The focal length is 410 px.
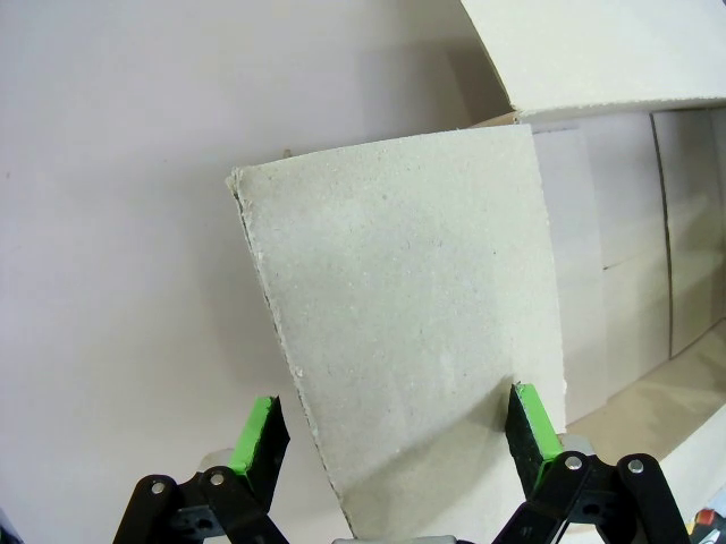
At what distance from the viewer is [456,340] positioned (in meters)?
0.130

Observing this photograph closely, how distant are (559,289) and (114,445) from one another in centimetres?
34.3

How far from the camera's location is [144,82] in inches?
8.01

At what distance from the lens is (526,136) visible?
0.456ft

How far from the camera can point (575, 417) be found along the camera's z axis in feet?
1.009

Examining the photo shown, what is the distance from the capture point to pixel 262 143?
0.745ft

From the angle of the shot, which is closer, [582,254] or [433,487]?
[433,487]

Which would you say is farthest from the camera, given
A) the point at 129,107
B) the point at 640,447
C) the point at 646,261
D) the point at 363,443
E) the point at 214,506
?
the point at 646,261

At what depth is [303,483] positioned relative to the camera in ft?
0.890

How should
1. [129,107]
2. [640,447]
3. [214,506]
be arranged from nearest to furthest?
[214,506], [129,107], [640,447]

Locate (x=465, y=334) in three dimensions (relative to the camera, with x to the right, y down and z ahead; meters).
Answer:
(0.034, 0.019, 0.131)

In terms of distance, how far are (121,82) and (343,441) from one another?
23.4cm

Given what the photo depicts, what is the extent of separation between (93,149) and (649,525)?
0.976 ft

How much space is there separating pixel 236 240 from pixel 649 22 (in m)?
0.301

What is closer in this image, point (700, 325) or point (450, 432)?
point (450, 432)

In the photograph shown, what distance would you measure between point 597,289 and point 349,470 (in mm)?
261

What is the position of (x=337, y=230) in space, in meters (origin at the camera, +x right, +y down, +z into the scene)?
(-0.007, -0.013, 0.112)

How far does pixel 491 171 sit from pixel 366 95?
0.136 meters

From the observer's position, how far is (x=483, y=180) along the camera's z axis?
0.129 metres

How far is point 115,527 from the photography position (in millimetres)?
245

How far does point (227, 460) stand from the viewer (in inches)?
3.96

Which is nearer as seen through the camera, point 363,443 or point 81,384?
point 363,443

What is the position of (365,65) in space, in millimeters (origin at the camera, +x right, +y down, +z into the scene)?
(2, -132, 231)
